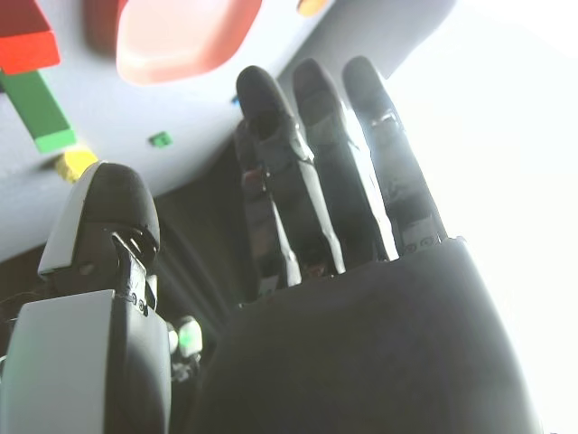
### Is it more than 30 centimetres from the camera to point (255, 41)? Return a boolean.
true

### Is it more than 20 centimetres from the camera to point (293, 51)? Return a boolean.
true

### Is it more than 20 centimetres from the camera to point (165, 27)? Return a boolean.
true

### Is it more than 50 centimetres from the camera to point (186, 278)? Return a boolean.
true

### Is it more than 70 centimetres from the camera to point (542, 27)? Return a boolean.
false

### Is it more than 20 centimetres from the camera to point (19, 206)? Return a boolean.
true

